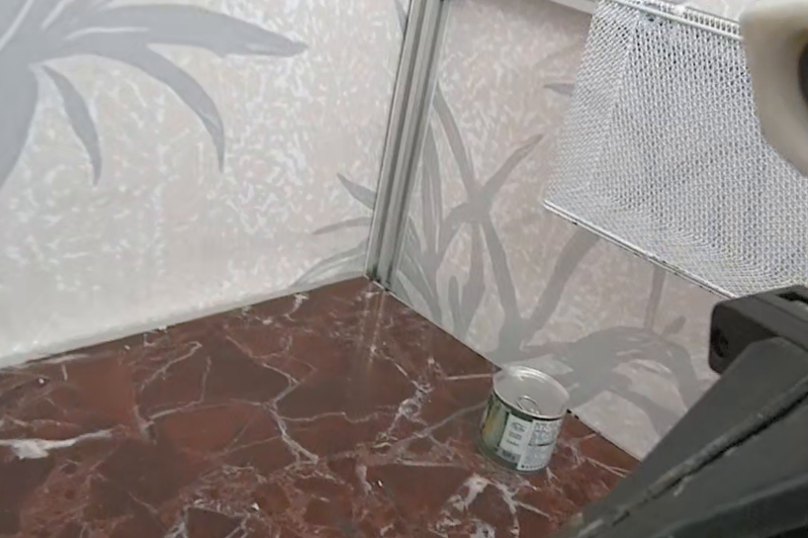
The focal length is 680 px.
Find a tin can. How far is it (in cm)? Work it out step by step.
Position in the image: (530, 400)
Opposite edges: (508, 465), (537, 371)
Span in pixels = √((537 - 508)² + (465 - 371)²) = 98 px
True span ≈ 8.9 cm
Depth = focal length · true span / span in pixels = 680 · 8.9 / 98 = 61.8 cm
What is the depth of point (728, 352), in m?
0.180
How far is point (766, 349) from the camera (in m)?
0.157
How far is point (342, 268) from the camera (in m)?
0.886
